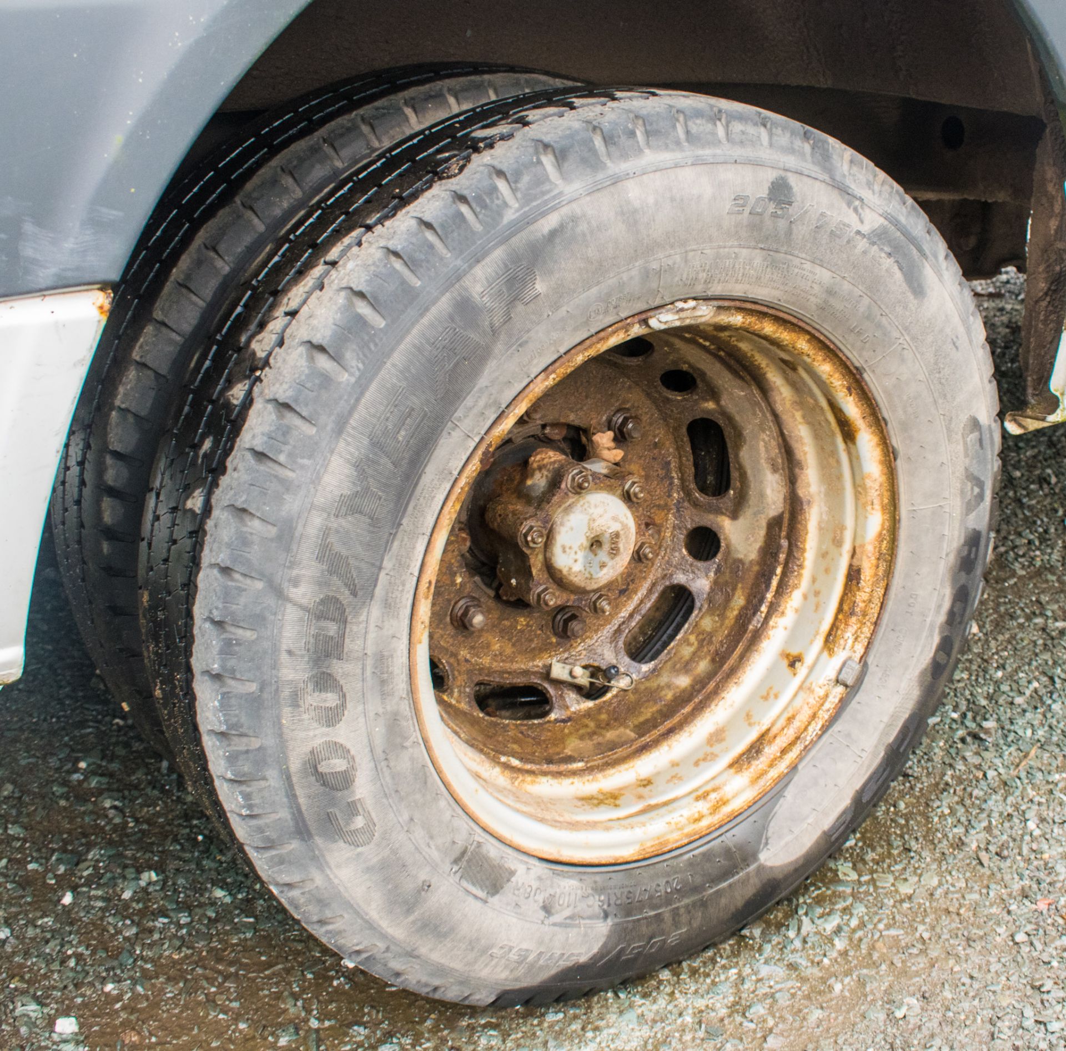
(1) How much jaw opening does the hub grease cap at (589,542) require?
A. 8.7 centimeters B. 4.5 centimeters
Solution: A
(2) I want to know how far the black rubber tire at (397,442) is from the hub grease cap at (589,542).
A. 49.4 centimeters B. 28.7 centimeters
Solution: B
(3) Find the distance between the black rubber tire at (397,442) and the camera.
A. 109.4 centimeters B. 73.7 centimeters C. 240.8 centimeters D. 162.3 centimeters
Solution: A
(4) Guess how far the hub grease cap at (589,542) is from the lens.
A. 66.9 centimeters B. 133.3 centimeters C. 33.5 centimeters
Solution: B
